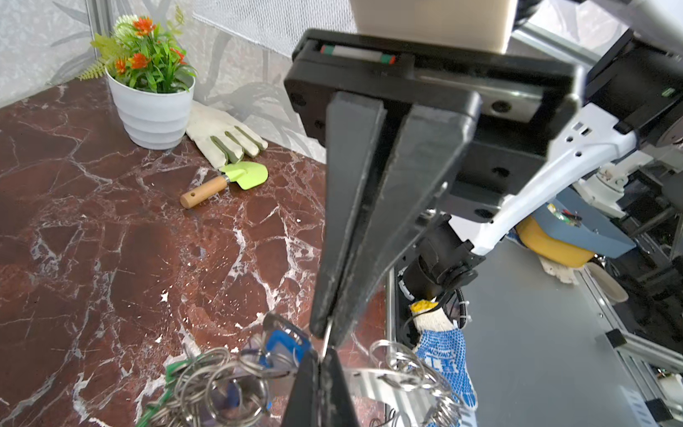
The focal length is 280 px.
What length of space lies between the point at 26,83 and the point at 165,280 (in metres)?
0.49

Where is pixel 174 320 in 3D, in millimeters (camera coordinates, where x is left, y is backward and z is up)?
(206, -333, -122)

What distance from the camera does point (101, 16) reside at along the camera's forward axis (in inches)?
21.96

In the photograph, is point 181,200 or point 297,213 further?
point 297,213

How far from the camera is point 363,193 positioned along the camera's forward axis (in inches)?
3.86

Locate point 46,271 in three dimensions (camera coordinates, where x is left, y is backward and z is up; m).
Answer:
(0.351, -0.309, -0.065)

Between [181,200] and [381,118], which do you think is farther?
[181,200]

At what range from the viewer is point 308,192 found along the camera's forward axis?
58.1cm

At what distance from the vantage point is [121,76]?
0.41 metres

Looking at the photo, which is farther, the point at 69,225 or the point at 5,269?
the point at 69,225

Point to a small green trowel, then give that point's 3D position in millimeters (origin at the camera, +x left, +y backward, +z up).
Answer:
(225, 182), at (208, -483, 52)

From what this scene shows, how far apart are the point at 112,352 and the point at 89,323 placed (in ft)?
0.14

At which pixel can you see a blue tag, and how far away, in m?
(285, 341), 0.113 m

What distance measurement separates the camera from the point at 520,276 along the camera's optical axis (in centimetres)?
66.3

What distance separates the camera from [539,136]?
0.344 feet

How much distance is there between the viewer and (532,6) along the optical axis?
105 mm

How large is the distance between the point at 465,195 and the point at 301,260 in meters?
0.37

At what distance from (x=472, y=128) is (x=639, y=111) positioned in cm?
33.0

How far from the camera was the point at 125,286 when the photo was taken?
33.3cm
